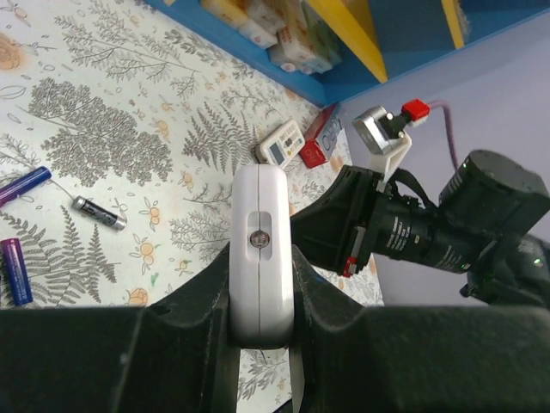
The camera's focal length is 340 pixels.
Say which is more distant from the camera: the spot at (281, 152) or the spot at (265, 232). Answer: The farther one is the spot at (281, 152).
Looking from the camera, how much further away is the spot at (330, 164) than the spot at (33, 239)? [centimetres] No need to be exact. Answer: Around 46 cm deeper.
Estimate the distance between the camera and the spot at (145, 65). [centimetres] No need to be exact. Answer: About 35 cm.
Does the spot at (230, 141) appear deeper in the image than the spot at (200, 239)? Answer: Yes
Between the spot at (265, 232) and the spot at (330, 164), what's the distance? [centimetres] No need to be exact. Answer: It's about 61 cm.
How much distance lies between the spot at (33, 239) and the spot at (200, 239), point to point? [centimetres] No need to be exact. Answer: ~15 cm
